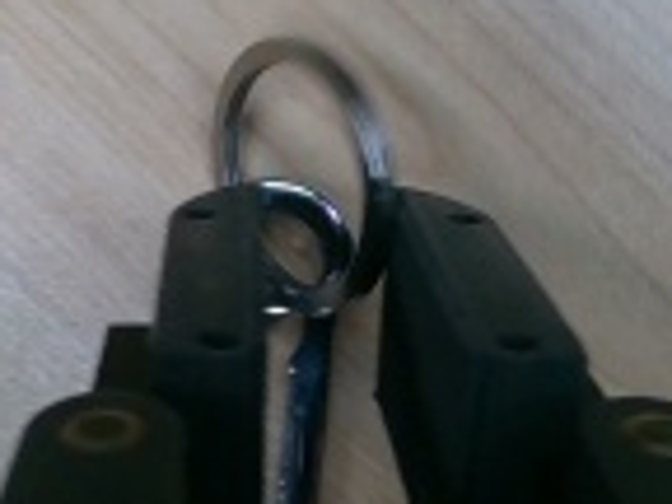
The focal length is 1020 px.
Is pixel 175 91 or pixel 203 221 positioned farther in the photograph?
pixel 175 91

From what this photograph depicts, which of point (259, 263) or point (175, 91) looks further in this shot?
point (175, 91)

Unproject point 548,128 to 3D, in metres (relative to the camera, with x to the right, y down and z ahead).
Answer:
(0.024, -0.014, 0.120)

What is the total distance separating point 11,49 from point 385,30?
0.045 meters

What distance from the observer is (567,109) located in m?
0.120

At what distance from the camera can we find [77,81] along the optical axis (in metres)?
0.121

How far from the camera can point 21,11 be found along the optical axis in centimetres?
12.1

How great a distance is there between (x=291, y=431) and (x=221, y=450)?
36 mm

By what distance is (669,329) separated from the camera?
121mm

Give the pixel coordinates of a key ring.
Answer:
(301, 147)

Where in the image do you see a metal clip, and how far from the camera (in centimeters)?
(296, 380), 10.3 centimeters

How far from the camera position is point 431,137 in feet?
0.396

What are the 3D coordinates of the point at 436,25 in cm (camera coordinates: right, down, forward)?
(1.1, -2.7, 12.0)

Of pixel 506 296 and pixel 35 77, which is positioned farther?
pixel 35 77

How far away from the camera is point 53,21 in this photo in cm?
12.1

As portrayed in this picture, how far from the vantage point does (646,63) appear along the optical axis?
0.120 metres

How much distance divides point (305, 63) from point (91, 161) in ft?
0.093

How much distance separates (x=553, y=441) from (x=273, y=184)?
0.165 feet

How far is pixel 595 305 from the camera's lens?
0.397 ft
